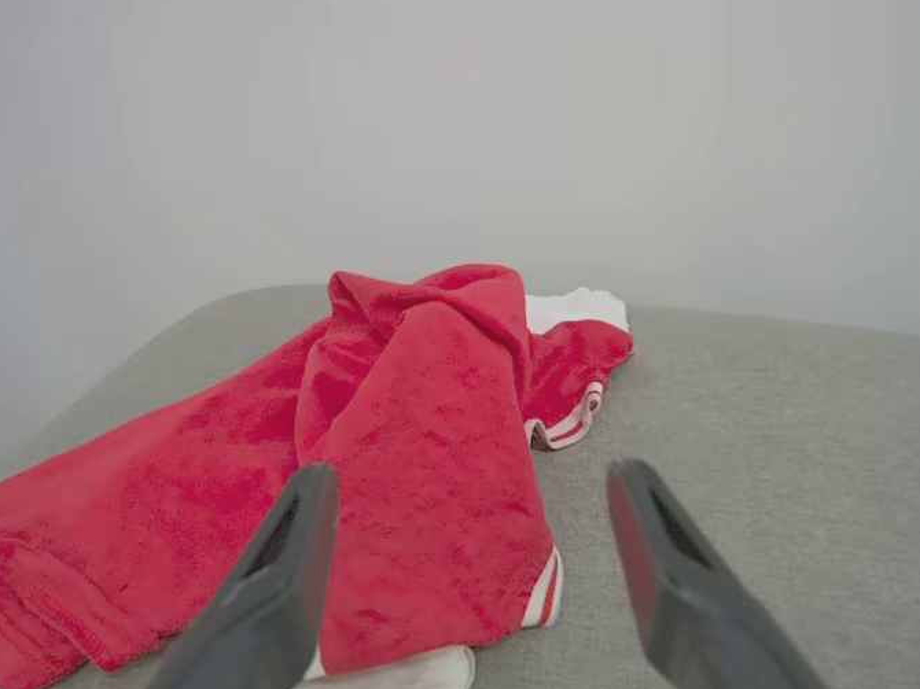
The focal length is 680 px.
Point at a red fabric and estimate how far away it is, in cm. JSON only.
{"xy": [73, 562], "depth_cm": 24.2}
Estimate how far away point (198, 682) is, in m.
0.066
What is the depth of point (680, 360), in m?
0.387
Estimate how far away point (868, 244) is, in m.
0.555
